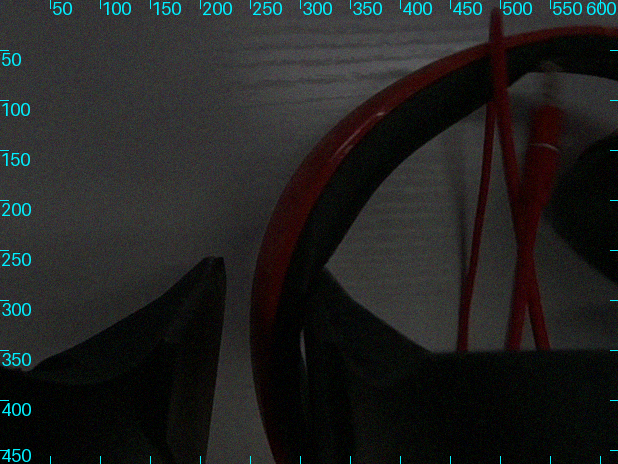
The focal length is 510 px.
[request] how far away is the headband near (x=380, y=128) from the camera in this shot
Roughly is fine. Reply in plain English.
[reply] 13 cm from the camera.
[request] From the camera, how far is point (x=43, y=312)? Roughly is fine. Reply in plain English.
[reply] About 16 cm.
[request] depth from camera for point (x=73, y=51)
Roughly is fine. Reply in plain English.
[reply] Around 15 cm.
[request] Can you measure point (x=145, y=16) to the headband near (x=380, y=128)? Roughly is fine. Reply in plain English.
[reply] It's about 9 cm.
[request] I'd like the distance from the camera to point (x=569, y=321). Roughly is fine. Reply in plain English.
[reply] It's 20 cm away.
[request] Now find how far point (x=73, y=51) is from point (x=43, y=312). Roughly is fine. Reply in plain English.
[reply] About 8 cm, straight-line.
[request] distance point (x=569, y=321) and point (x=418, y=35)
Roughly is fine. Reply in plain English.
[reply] ~12 cm
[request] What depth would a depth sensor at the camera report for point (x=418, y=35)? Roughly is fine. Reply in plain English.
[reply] It's roughly 17 cm from the lens.
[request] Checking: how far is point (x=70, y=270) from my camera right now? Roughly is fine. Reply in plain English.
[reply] 16 cm.
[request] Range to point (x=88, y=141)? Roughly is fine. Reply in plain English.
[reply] Depth: 16 cm.
